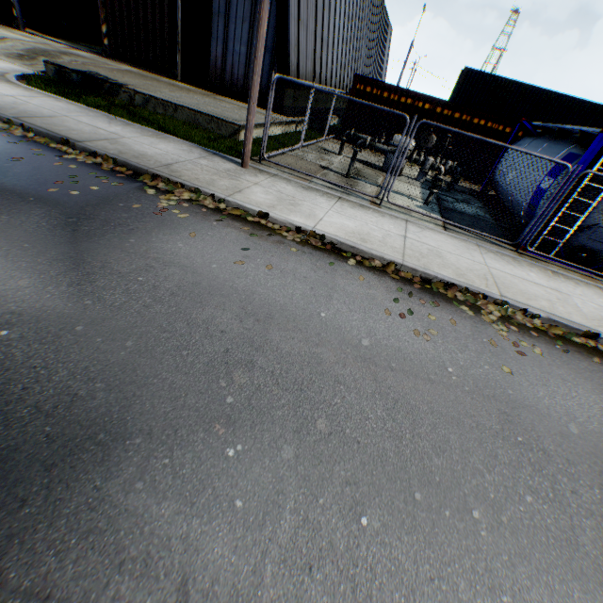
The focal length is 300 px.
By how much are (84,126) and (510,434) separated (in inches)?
422

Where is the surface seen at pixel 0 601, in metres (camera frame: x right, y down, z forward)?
(-1.57, 1.57, 1.58)

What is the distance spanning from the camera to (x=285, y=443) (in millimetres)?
2611

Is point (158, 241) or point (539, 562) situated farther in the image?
point (158, 241)

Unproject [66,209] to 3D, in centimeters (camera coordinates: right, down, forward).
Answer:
(-370, -145, 475)

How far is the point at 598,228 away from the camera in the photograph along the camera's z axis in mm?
7191

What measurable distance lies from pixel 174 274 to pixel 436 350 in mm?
3730

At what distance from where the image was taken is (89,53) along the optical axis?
653 inches

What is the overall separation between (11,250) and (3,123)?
5.69m

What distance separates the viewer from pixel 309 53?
1639cm

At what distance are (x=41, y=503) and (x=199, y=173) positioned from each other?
21.6 feet

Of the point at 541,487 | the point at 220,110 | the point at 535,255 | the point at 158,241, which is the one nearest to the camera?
the point at 541,487

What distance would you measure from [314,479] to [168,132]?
10.6 m

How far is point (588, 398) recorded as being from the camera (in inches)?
162

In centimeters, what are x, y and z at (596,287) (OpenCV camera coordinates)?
(713, -33, 727)

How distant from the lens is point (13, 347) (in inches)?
107

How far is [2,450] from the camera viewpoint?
6.85 feet

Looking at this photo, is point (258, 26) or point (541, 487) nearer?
point (541, 487)

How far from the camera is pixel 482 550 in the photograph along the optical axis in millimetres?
2312

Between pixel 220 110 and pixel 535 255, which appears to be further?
pixel 220 110

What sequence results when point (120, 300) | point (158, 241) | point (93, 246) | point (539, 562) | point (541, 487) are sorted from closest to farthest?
1. point (539, 562)
2. point (541, 487)
3. point (120, 300)
4. point (93, 246)
5. point (158, 241)

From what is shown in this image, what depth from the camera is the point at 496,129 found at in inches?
563

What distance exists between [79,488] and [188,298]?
2193mm
